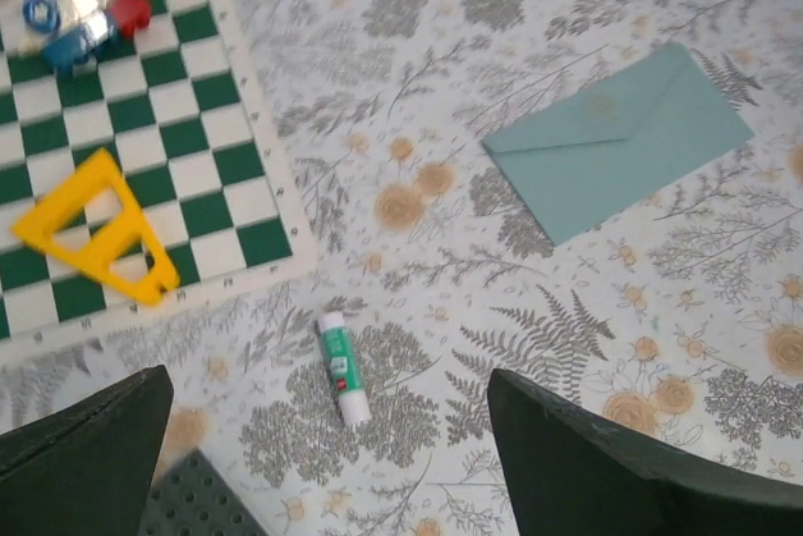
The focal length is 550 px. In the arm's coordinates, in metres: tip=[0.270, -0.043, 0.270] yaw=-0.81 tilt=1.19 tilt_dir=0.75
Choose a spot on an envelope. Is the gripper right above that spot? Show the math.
Envelope: at (599, 150)
Going straight down, the gripper lands at: (322, 450)
Offset right in the picture ≈ 0.237 m
Offset up in the picture ≈ 0.249 m
Picture right, in the arm's axes = (cos(yaw), sin(yaw)) = (cos(-0.81), sin(-0.81)) = (0.689, -0.724)
Picture up, in the arm's axes = (-sin(yaw), cos(yaw)) = (0.724, 0.689)
Move = offset right × picture right + offset up × picture up = 0.237 × (0.689, -0.724) + 0.249 × (0.724, 0.689) = (0.344, 0.000) m
Goal = tip + move = (0.270, -0.043) + (0.344, 0.000) = (0.614, -0.043) m
Length of the move = √(0.344² + 0.000²) = 0.344 m
Lined up (within 0.02 m)? 0.344 ≥ 0.02, so no
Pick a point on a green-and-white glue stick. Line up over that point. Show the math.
Green-and-white glue stick: at (347, 378)
Going straight down, the gripper lands at: (322, 450)
Offset right in the picture ≈ 0.018 m
Offset up in the picture ≈ 0.049 m
Picture right, in the arm's axes = (cos(yaw), sin(yaw)) = (cos(-0.81), sin(-0.81)) = (0.689, -0.724)
Picture up, in the arm's axes = (-sin(yaw), cos(yaw)) = (0.724, 0.689)
Move = offset right × picture right + offset up × picture up = 0.018 × (0.689, -0.724) + 0.049 × (0.724, 0.689) = (0.048, 0.021) m
Goal = tip + move = (0.270, -0.043) + (0.048, 0.021) = (0.318, -0.022) m
Length of the move = √(0.048² + 0.021²) = 0.052 m
Lined up before the move (within 0.02 m)? 0.052 ≥ 0.02, so no
